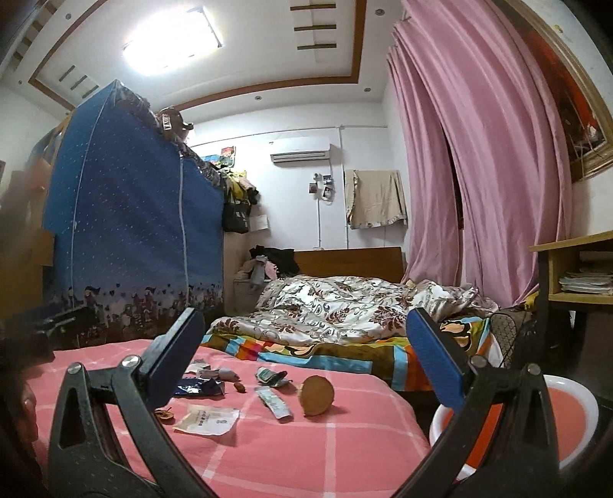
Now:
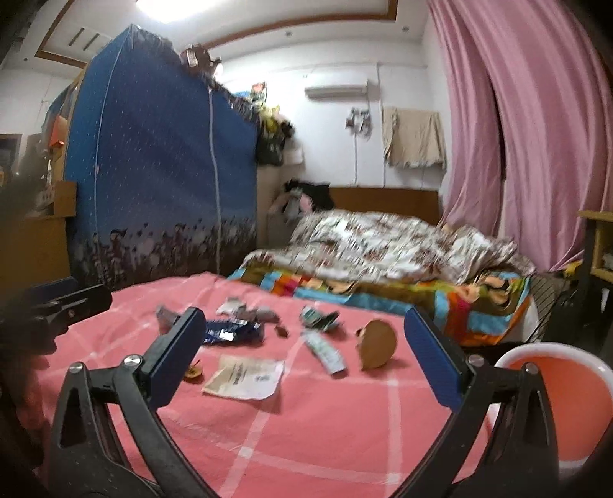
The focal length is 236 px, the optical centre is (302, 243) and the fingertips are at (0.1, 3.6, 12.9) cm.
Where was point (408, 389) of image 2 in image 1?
[344, 430]
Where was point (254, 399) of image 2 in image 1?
[214, 435]
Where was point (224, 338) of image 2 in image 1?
[191, 392]
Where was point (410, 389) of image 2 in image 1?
[346, 430]
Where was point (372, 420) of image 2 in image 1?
[311, 452]
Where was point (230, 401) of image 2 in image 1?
[196, 436]
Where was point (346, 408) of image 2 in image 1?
[289, 443]
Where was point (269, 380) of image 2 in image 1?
[227, 423]
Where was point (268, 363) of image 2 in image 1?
[227, 410]
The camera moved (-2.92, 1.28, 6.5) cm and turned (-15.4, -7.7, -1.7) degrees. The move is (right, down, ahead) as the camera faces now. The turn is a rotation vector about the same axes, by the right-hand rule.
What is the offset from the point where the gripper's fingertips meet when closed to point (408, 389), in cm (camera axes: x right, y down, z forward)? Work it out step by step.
Match in image 1: (344, 430)
Lens distortion: too large to triangulate
Depth by eye ≈ 17.9 cm
Right of the camera ≈ 10.3 cm
Down from the camera ≈ 14.1 cm
Offset = (right, down, depth) − fingertips = (10.3, 14.1, 17.9) − (0.1, 3.6, 12.9) = (10.2, 10.5, 5.0) cm
Would closing now pinch that exact spot? no
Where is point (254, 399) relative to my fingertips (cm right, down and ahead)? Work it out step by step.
Match in image 1: (214, 435)
Lens distortion: too large to triangulate
Depth by eye ≈ 16.6 cm
Right of the camera ≈ -4.1 cm
Down from the camera ≈ 13.2 cm
Offset = (right, down, depth) − fingertips = (-4.1, 13.2, 16.6) − (0.1, 3.6, 12.9) = (-4.2, 9.6, 3.7) cm
Would closing now pinch that exact spot? no
